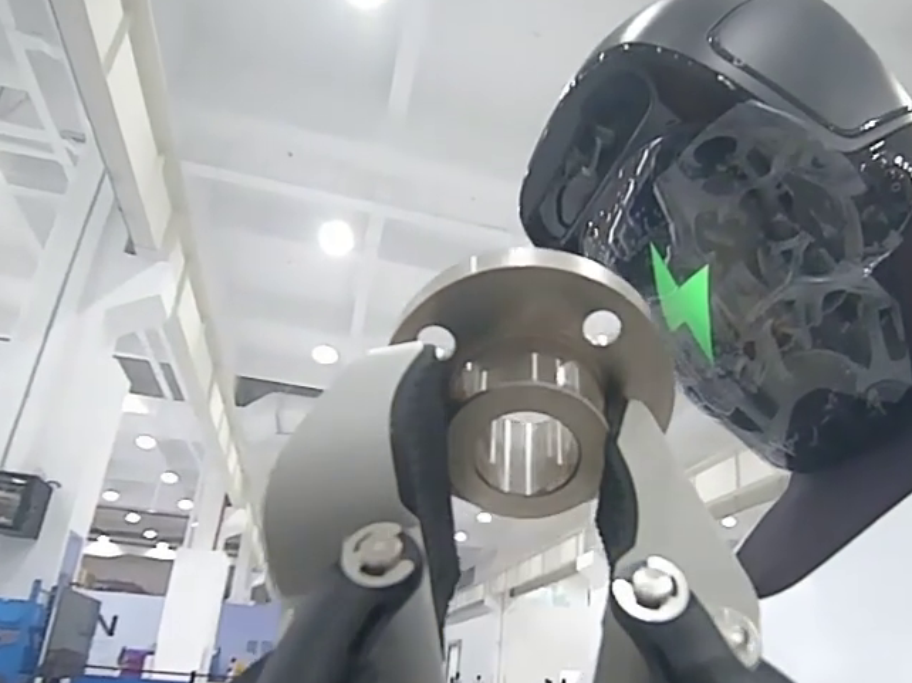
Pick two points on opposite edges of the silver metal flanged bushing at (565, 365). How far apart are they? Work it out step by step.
Real span ≈ 3.9 cm
Edges: (455, 411), (656, 328)
Span in the image = √((656 − 455)² + (411 − 328)²) = 217 px
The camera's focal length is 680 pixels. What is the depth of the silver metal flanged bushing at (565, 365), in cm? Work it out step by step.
Distance from the camera = focal length × real span ÷ span in the image = 680 × 3.9 ÷ 217 = 12.2 cm
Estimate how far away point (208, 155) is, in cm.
485.4
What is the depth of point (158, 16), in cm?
407.9
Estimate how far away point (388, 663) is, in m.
0.086
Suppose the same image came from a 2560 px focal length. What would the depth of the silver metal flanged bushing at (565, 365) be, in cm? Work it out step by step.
Distance from the camera = focal length × real span ÷ span in the image = 2560 × 3.9 ÷ 217 = 46.0 cm
